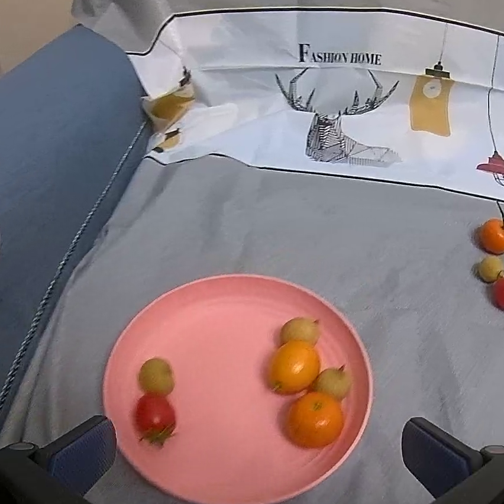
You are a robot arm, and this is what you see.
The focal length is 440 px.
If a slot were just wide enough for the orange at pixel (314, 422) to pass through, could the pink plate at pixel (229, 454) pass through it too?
no

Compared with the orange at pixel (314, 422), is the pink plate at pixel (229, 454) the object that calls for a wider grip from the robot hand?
yes

